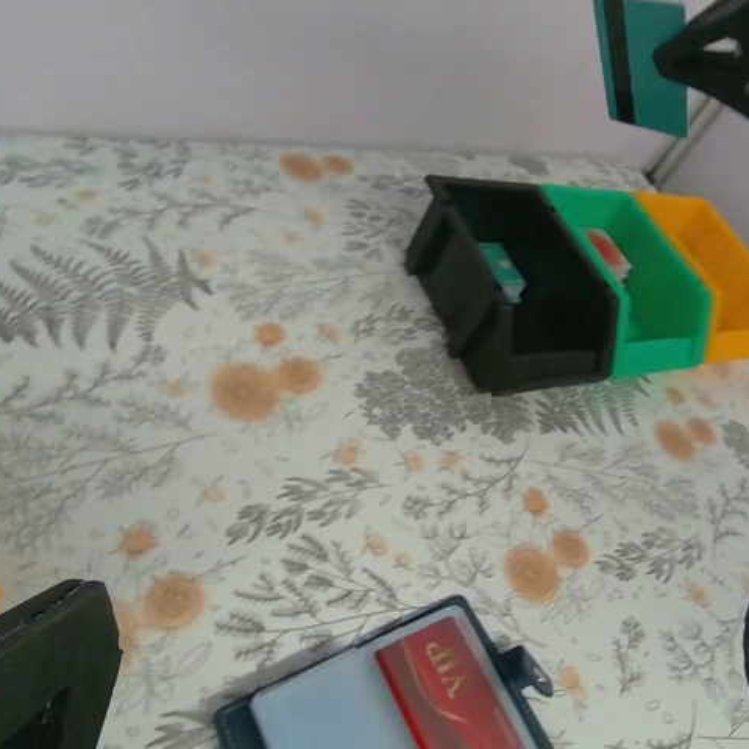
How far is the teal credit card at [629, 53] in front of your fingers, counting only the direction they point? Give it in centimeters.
33 centimeters or so.
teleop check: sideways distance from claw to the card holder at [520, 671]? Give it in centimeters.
For the card holder at [520, 671]: 5 centimeters right.
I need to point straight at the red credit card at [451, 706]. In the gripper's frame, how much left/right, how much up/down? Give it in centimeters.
The gripper should go 1 centimeter right and 23 centimeters down.
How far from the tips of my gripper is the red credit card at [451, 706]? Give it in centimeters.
I'd put it at 29 centimeters.
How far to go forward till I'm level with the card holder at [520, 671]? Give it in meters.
0.20 meters.
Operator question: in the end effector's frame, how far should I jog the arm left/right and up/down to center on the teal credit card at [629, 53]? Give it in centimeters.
It's 11 centimeters right and 7 centimeters up.
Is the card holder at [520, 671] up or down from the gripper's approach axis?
In the gripper's frame, the vertical direction toward the card holder at [520, 671] is down.
